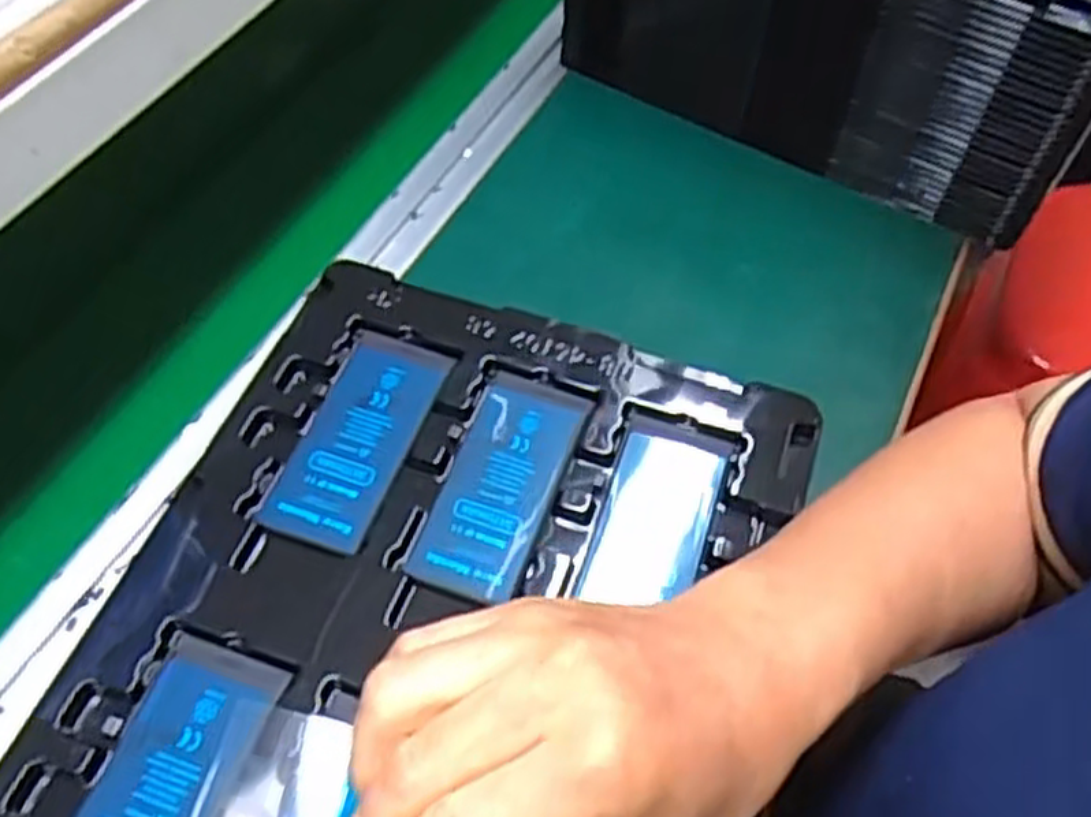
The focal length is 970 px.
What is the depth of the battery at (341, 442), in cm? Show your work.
Endpoints: (405, 342), (302, 540)
Actual size ≈ 9.1 cm
Size in the image = √((405 - 302)² + (540 - 342)²) = 223 px
Distance from the camera = focal length × actual size / size in the image = 970 × 9.1 / 223 = 39.6 cm
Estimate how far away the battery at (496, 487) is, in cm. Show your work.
Endpoints: (540, 384), (453, 592)
Actual size ≈ 9.0 cm
Size in the image = √((540 - 453)² + (592 - 384)²) = 225 px
Distance from the camera = focal length × actual size / size in the image = 970 × 9.0 / 225 = 38.8 cm
